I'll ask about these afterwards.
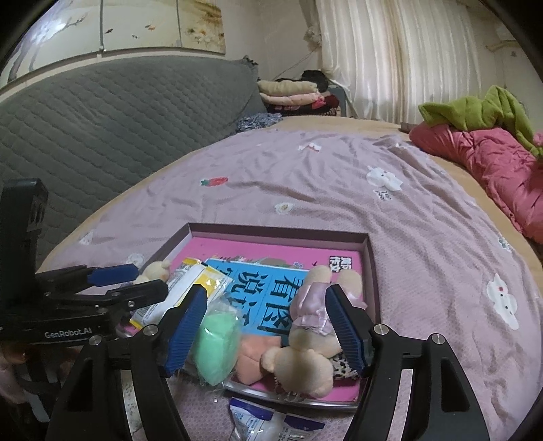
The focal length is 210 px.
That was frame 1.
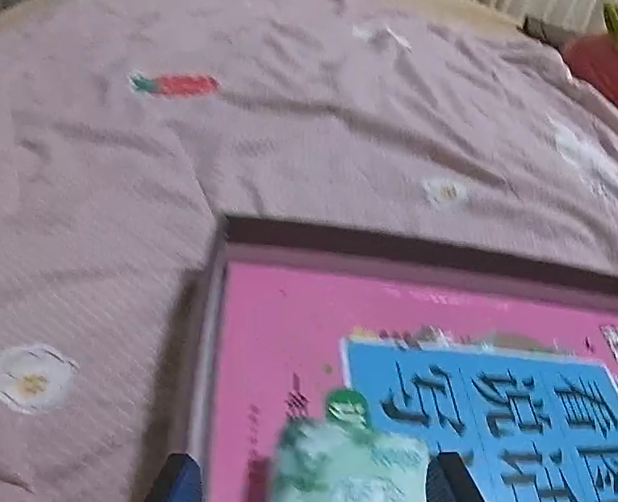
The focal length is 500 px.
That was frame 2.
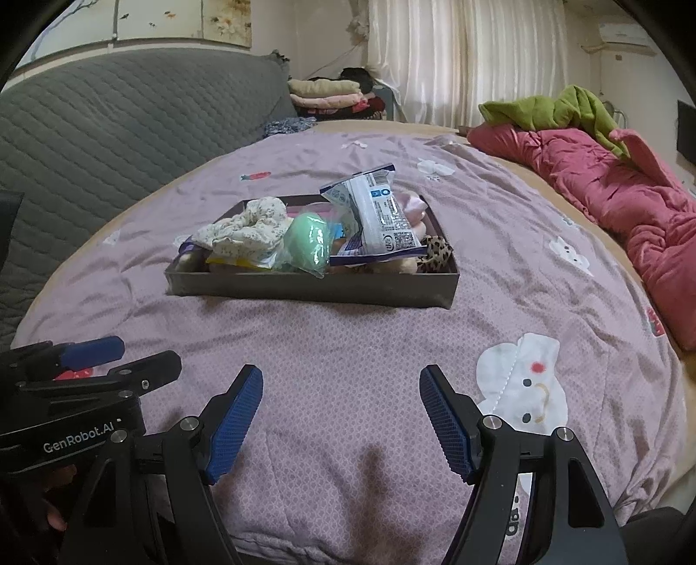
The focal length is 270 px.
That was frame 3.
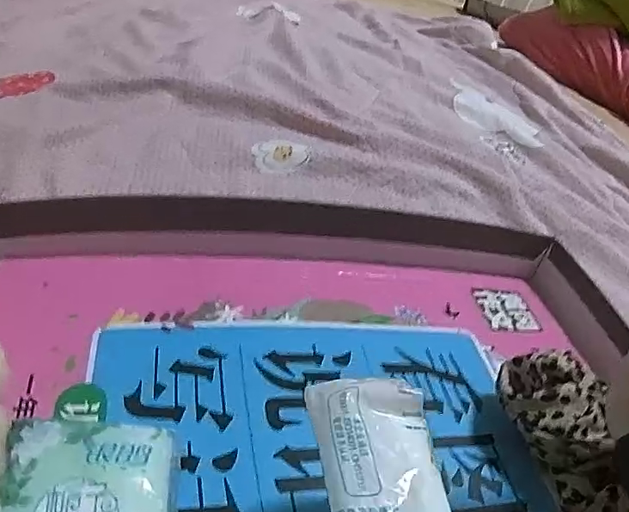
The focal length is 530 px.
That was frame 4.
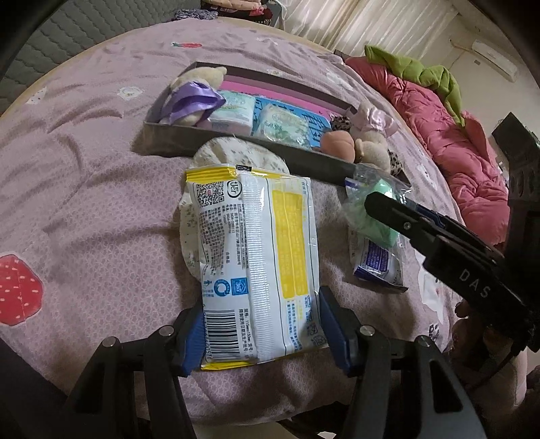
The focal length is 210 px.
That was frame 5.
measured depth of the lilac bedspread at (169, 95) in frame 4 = 368 mm.
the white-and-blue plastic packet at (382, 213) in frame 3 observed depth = 206 mm.
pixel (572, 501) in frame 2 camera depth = 177 mm.
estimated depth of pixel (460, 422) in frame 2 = 205 mm.
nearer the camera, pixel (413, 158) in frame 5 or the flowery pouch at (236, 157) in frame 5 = The flowery pouch at (236, 157) in frame 5.
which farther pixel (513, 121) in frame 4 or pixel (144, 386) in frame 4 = Pixel (513, 121) in frame 4.
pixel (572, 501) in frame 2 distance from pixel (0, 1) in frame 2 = 873 mm.
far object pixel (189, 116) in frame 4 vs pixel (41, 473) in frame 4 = Pixel (189, 116) in frame 4.
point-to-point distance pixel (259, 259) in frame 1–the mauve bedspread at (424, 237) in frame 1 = 265 mm.
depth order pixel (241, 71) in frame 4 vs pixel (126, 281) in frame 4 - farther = Pixel (241, 71) in frame 4.
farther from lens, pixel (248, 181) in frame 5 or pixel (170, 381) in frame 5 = Pixel (248, 181) in frame 5.
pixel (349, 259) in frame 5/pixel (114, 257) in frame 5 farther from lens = Pixel (349, 259) in frame 5.
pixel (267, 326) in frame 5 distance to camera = 92 mm.
